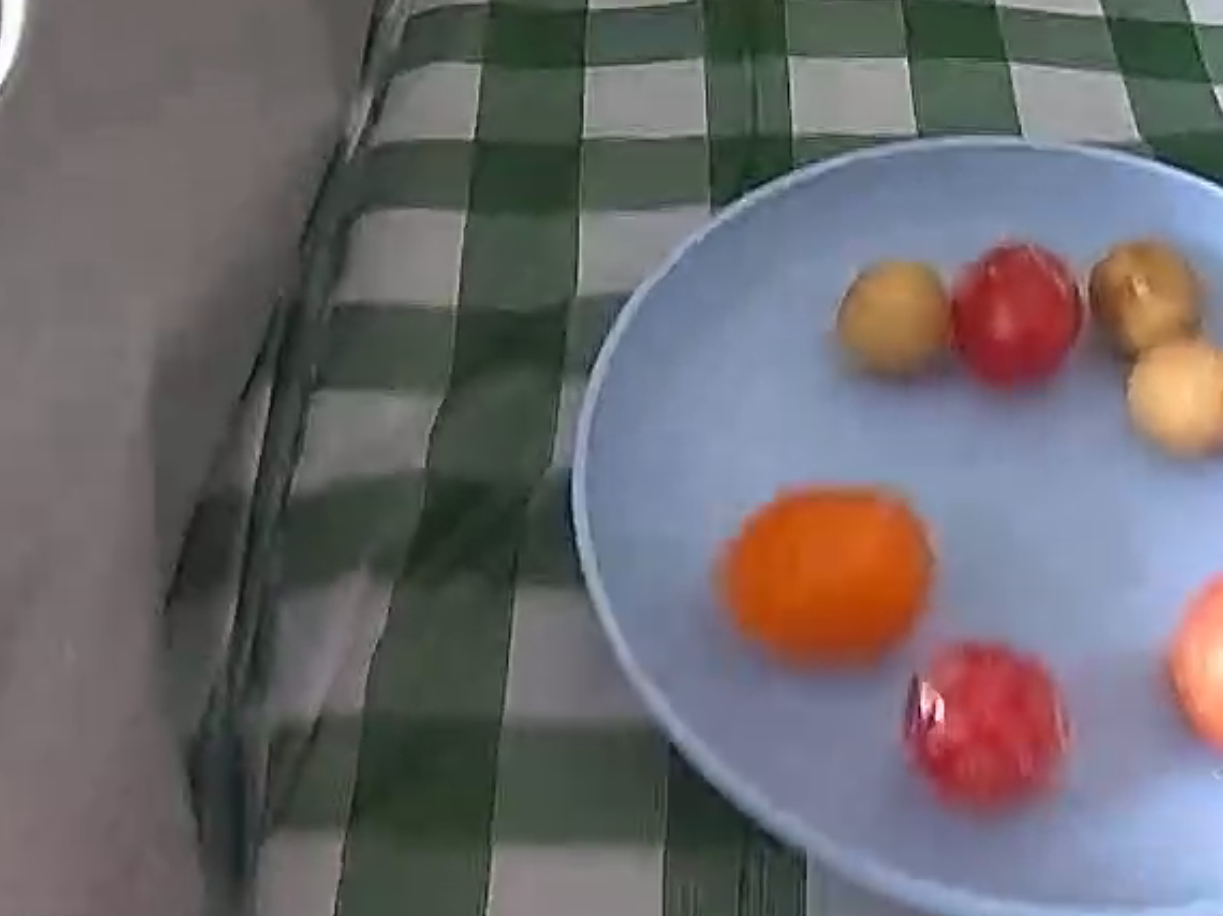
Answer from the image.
Q1. Estimate the true distance between the orange fruit at x=831, y=567 and the light blue plate at x=1080, y=537. I need it in centimeters. Number only.
A1. 6.4

Q2. Can you estimate how wide the red fruit at x=1020, y=305 actually is in centimeters? Number only.
A2. 2.9

Q3. I'm about to grab the orange fruit at x=831, y=567. How wide is it in centimeters? Number only.
A3. 4.0

